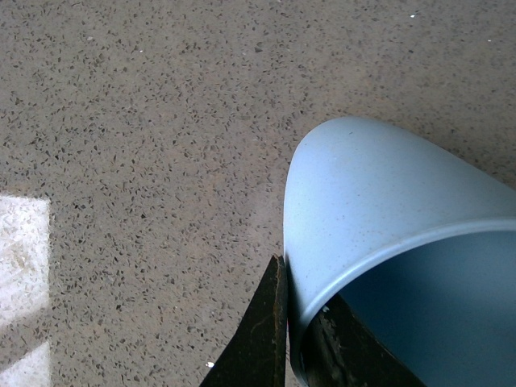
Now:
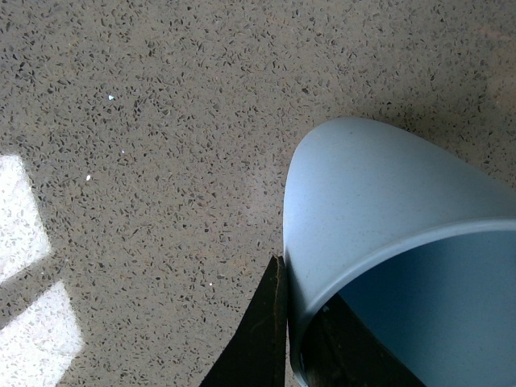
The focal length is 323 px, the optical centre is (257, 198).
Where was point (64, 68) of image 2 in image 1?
hidden
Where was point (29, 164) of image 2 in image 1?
hidden
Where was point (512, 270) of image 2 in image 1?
moved
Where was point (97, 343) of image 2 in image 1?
out of view
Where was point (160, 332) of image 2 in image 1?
out of view
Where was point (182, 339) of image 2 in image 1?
out of view
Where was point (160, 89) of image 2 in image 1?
hidden
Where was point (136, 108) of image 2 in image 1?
hidden
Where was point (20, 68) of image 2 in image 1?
hidden
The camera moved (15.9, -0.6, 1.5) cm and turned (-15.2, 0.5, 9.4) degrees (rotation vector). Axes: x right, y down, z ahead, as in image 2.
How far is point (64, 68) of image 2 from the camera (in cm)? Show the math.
Same point in image 1: hidden, so can't triangulate
Estimated depth ≈ 16.9 cm
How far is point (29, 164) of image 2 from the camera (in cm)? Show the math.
Same point in image 1: hidden, so can't triangulate
Estimated depth ≈ 17.4 cm
